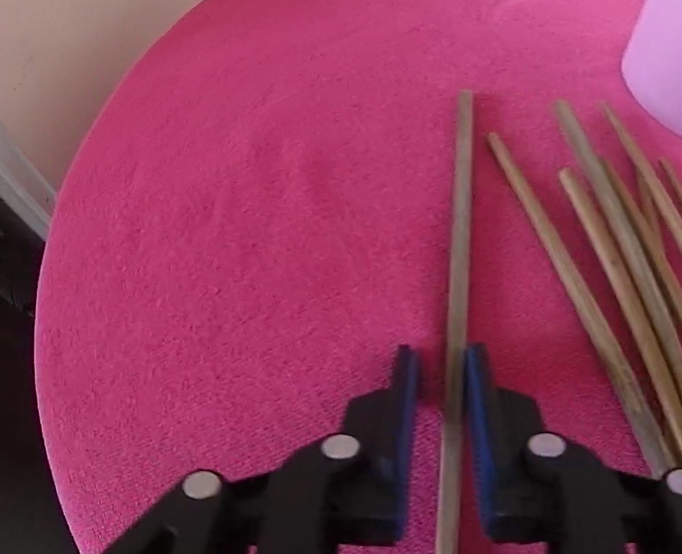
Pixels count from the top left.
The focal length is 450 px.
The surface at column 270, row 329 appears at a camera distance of 5.1 inches.
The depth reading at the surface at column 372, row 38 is 7.3 inches.
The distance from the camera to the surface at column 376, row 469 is 2.9 inches.
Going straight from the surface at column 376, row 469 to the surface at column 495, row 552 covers 2.1 inches.
